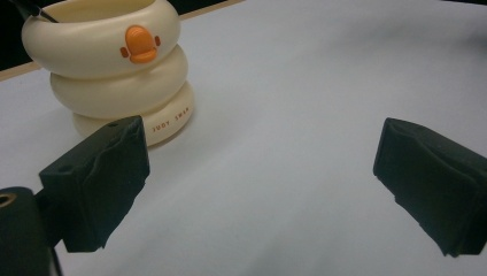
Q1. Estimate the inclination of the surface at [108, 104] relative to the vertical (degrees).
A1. 4

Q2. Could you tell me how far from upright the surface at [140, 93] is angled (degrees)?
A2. 8

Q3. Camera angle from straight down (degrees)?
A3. 49

